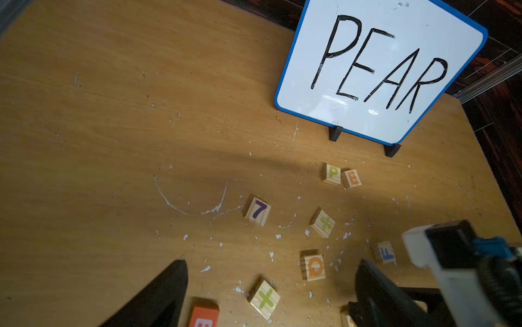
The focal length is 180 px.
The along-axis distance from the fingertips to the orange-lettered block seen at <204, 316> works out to 5cm.
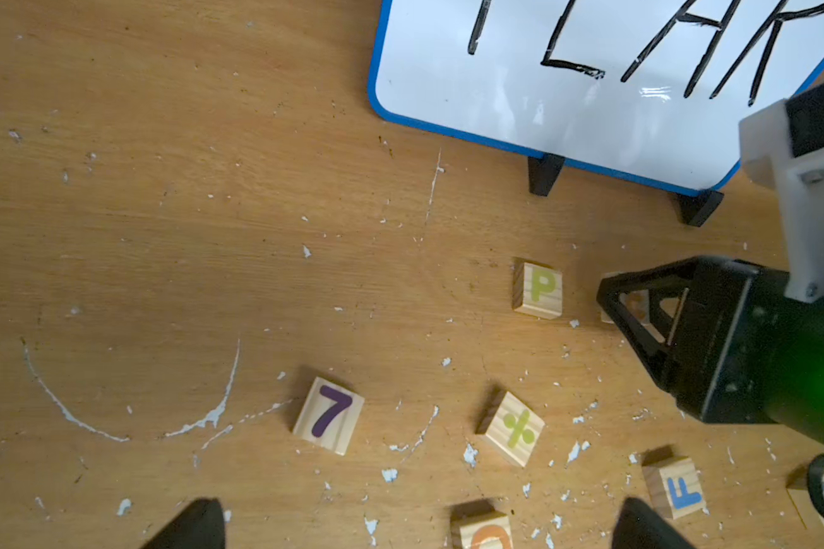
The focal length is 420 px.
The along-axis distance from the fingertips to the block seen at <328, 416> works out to 11cm.
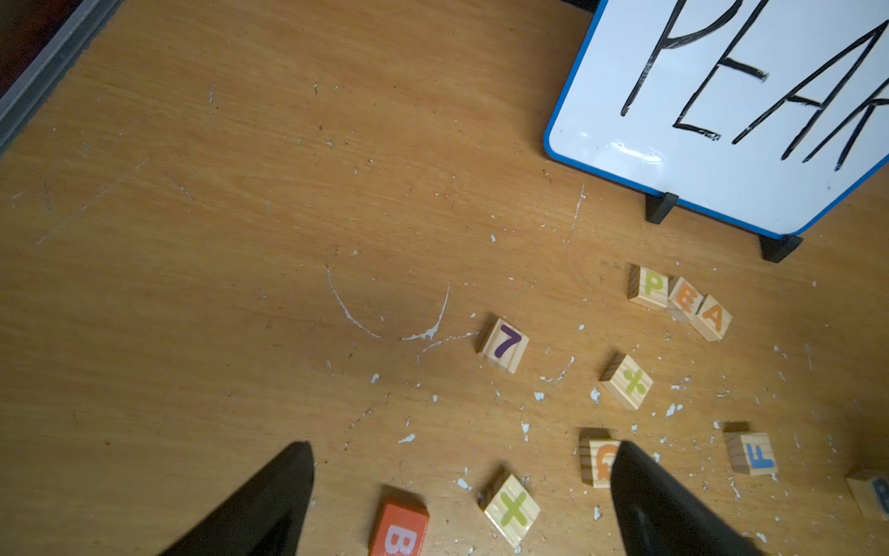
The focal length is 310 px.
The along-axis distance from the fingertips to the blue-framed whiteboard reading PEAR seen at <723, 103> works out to 24cm.
